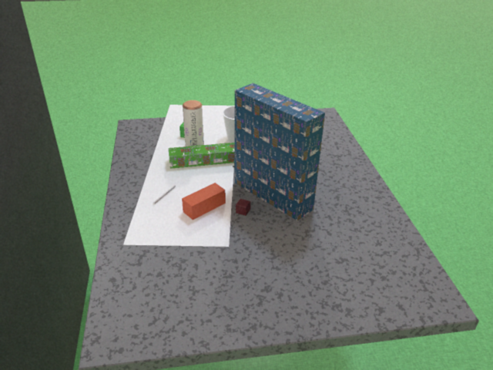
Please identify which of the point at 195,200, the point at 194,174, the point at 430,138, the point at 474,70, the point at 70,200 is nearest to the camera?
the point at 195,200

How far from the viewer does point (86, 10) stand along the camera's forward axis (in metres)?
4.78

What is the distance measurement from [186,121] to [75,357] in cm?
85.9

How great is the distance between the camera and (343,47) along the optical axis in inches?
155.51

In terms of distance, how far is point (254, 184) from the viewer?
1125 mm

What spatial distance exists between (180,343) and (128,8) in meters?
4.73

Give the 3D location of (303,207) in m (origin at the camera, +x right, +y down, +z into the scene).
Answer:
(0.130, 0.052, 1.058)

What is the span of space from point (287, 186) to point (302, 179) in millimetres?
48

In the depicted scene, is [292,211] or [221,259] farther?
[292,211]

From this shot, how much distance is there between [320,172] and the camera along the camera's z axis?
1.23m

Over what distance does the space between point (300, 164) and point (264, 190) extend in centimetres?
15.3

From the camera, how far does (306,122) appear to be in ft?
3.01

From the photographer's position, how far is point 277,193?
1.07 metres

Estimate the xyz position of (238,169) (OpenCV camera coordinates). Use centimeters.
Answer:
(-2.0, -3.7, 114.8)

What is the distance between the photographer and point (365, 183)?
1.19 meters

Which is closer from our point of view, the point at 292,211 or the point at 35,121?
the point at 292,211

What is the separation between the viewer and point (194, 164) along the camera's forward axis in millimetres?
1239
